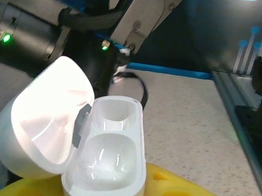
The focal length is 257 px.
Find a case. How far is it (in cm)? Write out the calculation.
Pixel: (106, 160)
Edges: (21, 92), (143, 193)
Span in pixels = √((143 - 21)² + (193 - 92)²) = 158 px
Actual span ≈ 4.0 cm
Distance = focal length · actual span / span in pixels = 257 · 4.0 / 158 = 6.5 cm
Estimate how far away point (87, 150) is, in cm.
7.4
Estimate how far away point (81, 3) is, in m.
0.725
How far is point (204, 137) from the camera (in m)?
0.433
